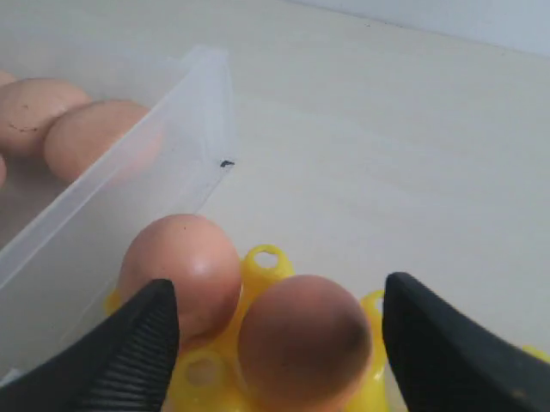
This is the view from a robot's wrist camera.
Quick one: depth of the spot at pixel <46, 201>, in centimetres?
Approximately 24 cm

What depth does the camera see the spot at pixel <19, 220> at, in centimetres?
Approximately 23 cm

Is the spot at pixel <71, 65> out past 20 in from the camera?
No

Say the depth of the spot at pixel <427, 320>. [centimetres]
Approximately 9 cm

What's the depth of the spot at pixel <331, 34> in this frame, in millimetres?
Approximately 377 mm

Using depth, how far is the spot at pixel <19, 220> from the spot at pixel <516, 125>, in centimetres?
Approximately 32 cm

